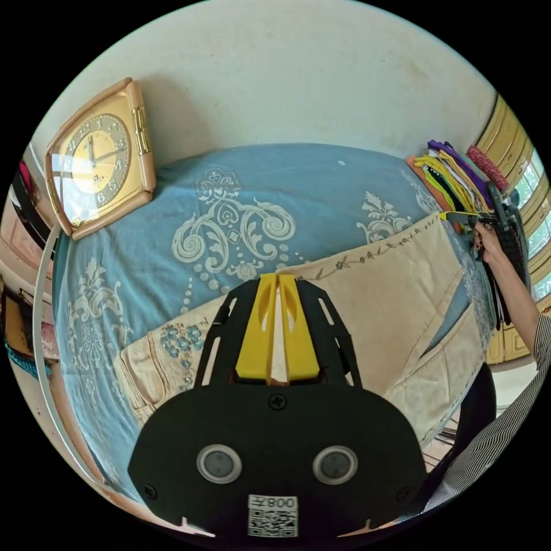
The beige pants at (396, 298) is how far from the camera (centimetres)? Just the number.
28.6
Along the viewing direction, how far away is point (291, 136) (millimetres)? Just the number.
421
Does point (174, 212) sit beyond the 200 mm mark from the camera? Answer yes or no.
Yes
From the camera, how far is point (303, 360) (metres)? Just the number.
0.066
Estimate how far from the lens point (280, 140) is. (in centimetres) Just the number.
42.4
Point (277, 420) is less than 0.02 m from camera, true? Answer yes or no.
No
